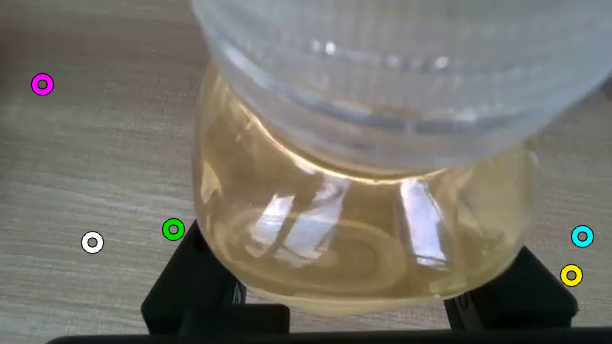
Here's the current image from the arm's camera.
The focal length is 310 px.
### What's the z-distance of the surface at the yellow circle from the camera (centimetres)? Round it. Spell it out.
twenty-two centimetres

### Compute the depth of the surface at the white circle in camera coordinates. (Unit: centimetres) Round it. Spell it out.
twenty-one centimetres

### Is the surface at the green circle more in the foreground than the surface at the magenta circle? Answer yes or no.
yes

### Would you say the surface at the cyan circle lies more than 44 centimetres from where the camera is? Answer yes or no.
no

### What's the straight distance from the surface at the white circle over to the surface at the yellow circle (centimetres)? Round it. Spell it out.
thirty-four centimetres

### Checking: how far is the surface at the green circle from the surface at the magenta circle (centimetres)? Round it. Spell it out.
eighteen centimetres

